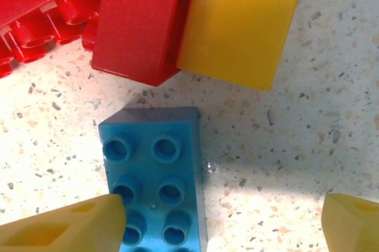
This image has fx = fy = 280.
Q: The blue lego at [153, 194] is on the left or the right of the end effector?
A: Left
